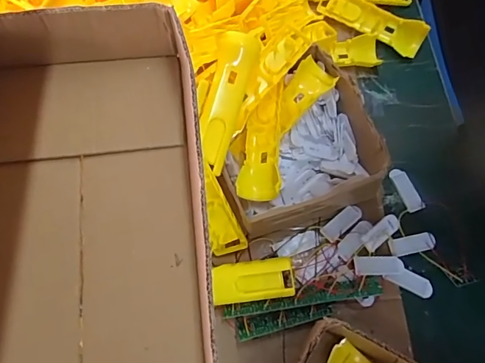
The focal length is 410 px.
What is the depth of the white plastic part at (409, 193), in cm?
52.5
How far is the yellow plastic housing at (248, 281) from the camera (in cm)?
46.1
